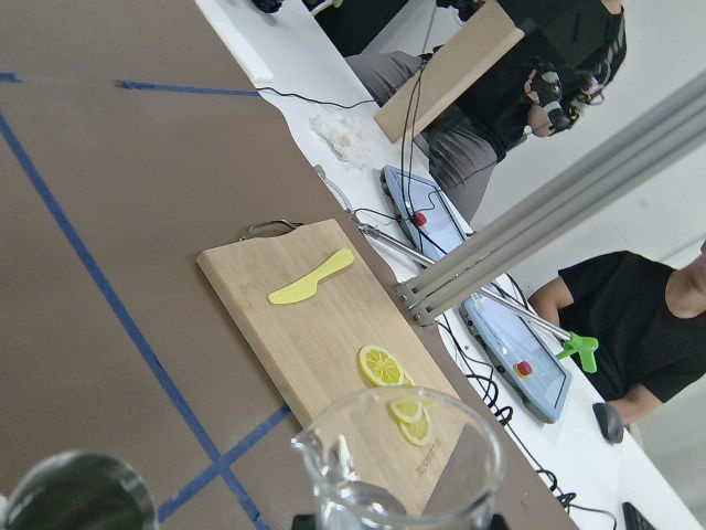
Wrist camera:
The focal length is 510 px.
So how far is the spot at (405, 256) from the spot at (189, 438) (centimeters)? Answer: 66.6 cm
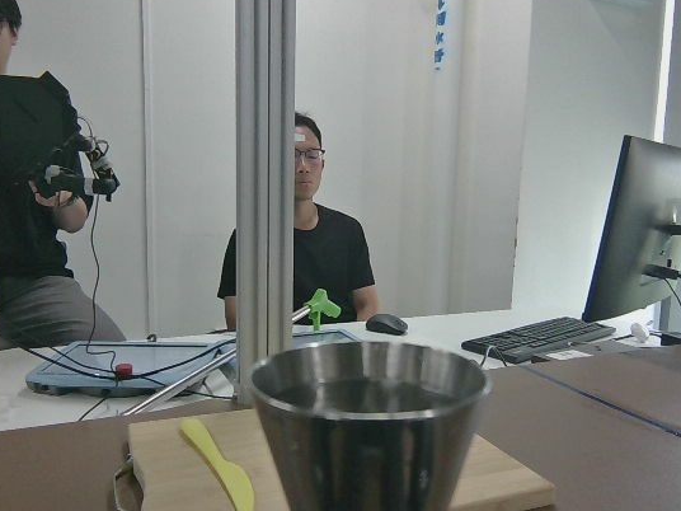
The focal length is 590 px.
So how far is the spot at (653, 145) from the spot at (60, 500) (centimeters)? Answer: 104.0 cm
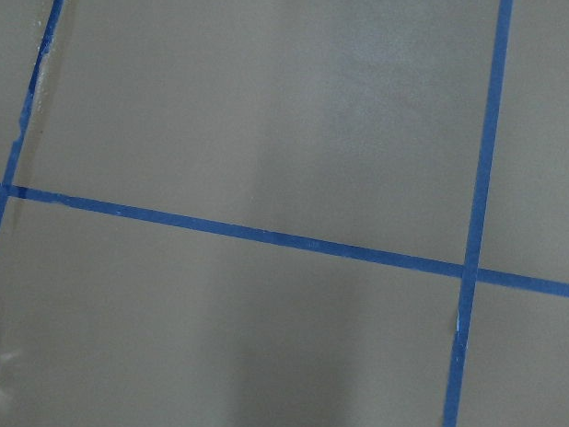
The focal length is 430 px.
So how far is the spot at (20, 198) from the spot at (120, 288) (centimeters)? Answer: 12.7 cm
